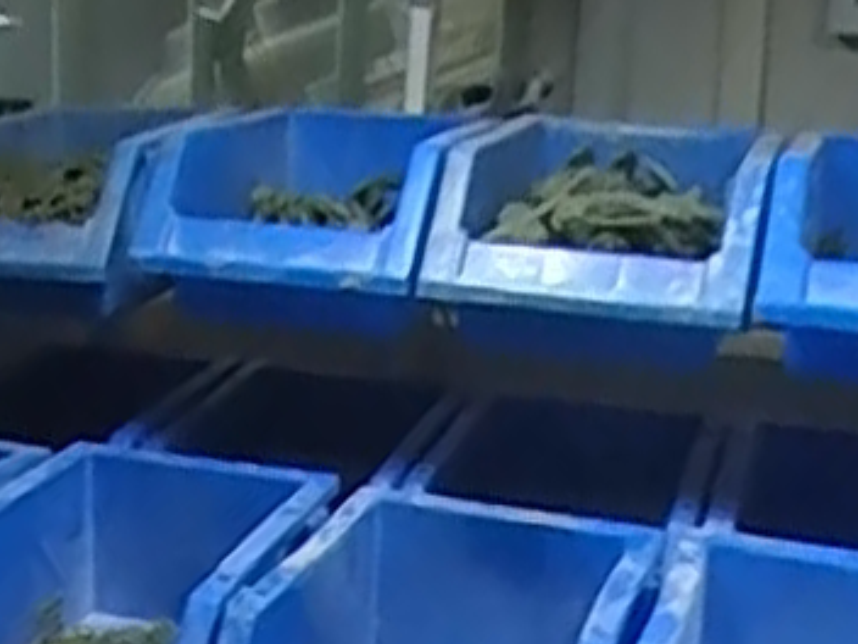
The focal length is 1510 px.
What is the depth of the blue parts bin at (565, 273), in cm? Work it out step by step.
Edges: (432, 220), (756, 243)
Real span ≈ 13.8 cm
Span in pixels = √((756 - 432)² + (243 - 220)²) = 325 px
Distance from the camera = focal length · real span / span in pixels = 1510 · 13.8 / 325 = 64.1 cm
